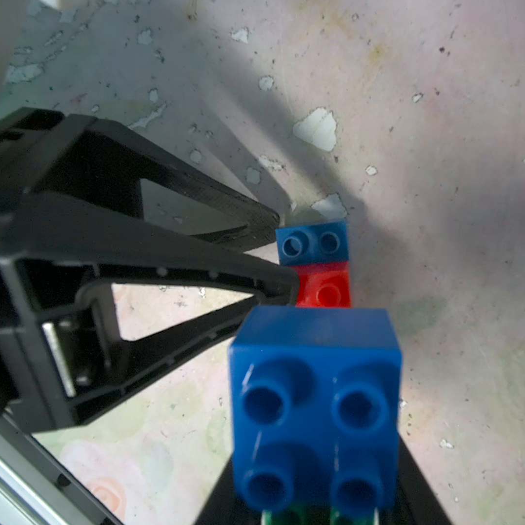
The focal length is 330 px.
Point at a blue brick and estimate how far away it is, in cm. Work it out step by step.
Pixel: (314, 243)
Opposite edges: (278, 248), (347, 240)
Size in the image = sqrt((347 - 278)**2 + (248 - 240)**2) = 69 px
Actual size ~ 3.1 cm
Depth = focal length * actual size / size in the image = 330 * 3.1 / 69 = 14.8 cm
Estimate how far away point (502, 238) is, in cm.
15.6
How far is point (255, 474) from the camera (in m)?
0.066
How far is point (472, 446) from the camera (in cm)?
17.2
